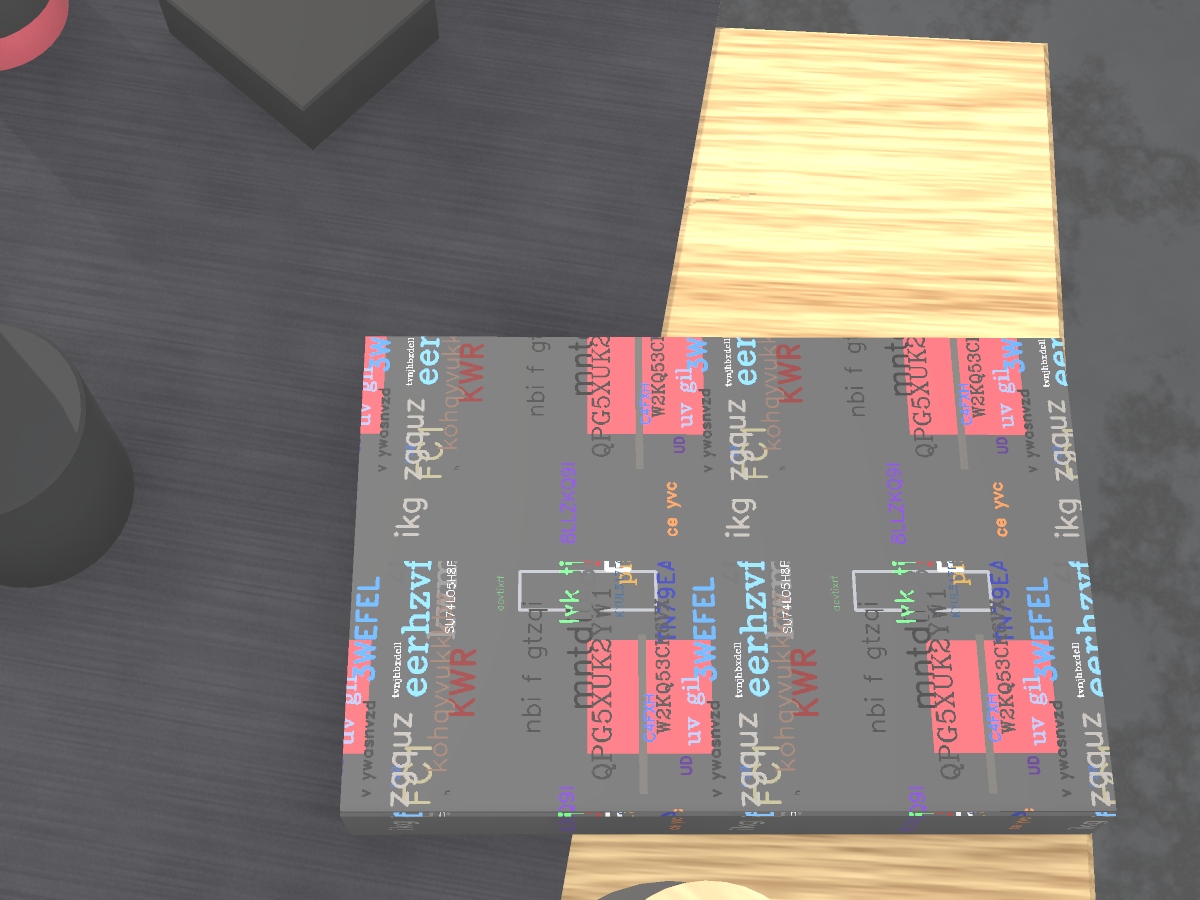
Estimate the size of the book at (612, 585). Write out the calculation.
True span ≈ 19.3 cm
Endpoints: (352, 585), (1090, 585)
Span in pixels = 1090 - 352 = 738 px
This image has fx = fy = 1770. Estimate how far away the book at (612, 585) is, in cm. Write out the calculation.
Depth = focal length × true span / span in pixels = 1770 × 19.3 / 738 = 46.3 cm
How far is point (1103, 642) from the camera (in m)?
1.24
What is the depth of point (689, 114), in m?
0.55
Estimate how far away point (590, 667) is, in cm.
45.4
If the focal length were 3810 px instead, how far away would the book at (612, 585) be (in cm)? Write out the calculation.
Depth = focal length × true span / span in pixels = 3810 × 19.3 / 738 = 99.6 cm
